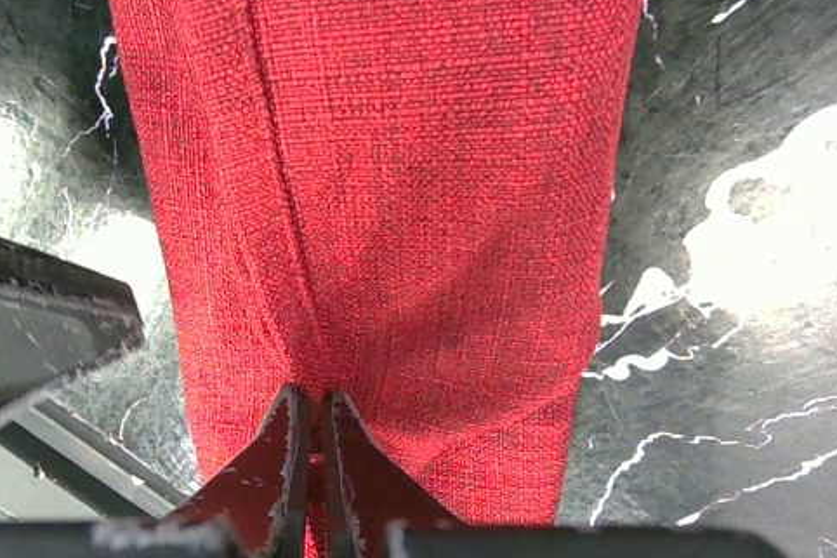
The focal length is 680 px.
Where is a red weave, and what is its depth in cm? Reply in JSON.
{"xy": [377, 77], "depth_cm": 10.8}
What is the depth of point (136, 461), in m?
0.232
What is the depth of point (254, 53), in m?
0.111
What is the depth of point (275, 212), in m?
0.125
